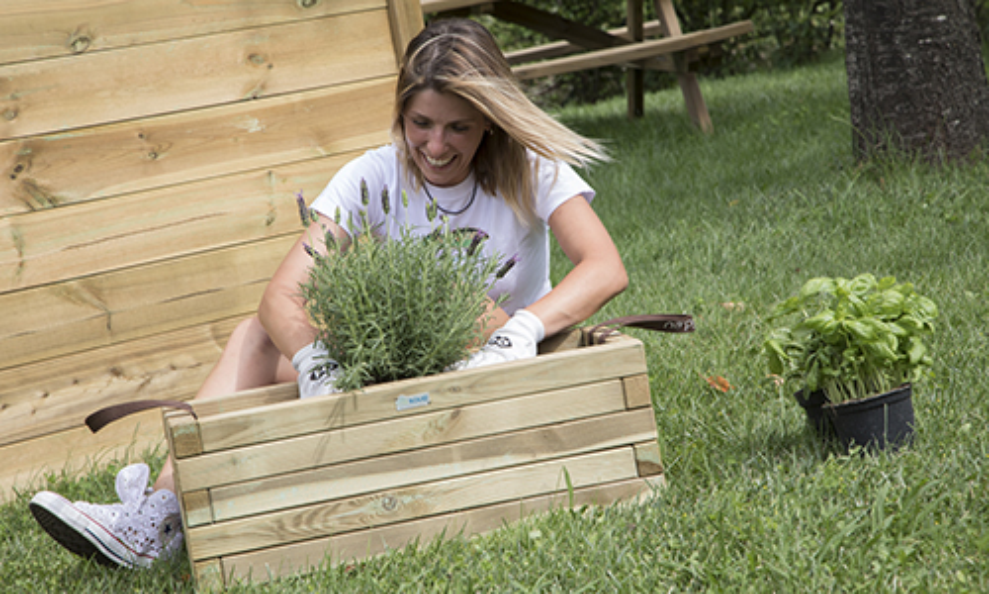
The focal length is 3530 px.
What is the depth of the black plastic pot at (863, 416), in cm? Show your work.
Edges: (834, 433), (914, 412)
Real span: about 13.8 cm
Apparent span = sqrt((914 - 834)^2 + (433 - 412)^2) = 83 px
Distance from the camera = focal length * real span / apparent span = 3530 * 13.8 / 83 = 586.9 cm
